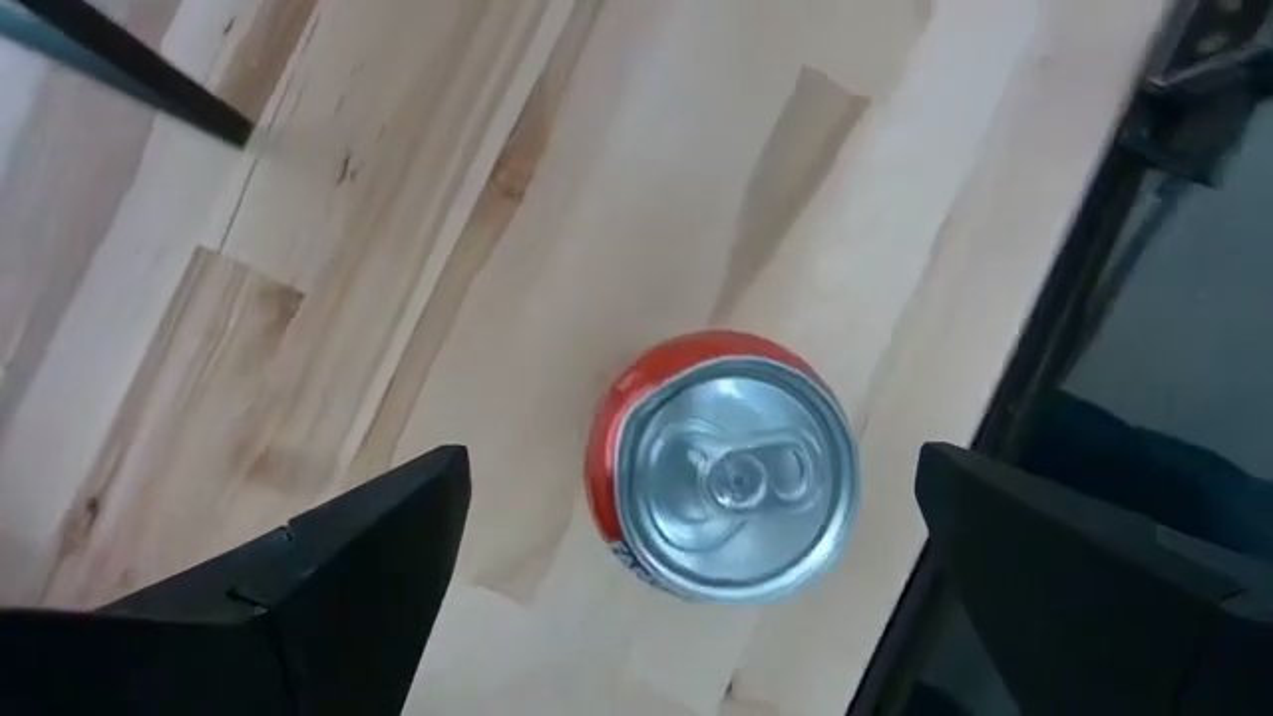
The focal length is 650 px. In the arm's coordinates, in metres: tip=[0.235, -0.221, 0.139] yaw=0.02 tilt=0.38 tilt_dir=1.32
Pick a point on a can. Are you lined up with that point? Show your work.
Can: at (723, 456)
Spot straight below the gripper: (674, 455)
Offset right in the picture ≈ 0.011 m
Offset up in the picture ≈ 0.000 m
Picture right, in the arm's axes = (cos(yaw), sin(yaw)) = (cos(0.02), sin(0.02)) = (1.000, 0.020)
Picture up, in the arm's axes = (-sin(yaw), cos(yaw)) = (-0.020, 1.000)
Move = offset right × picture right + offset up × picture up = 0.011 × (1.000, 0.020) + 0.000 × (-0.020, 1.000) = (0.011, 0.000) m
New position = tip + move = (0.235, -0.221) + (0.011, 0.000) = (0.246, -0.221) m
Distance to move = √(0.011² + 0.000²) = 0.011 m
Lined up (within 0.02 m)? 0.011 < 0.02, so yes
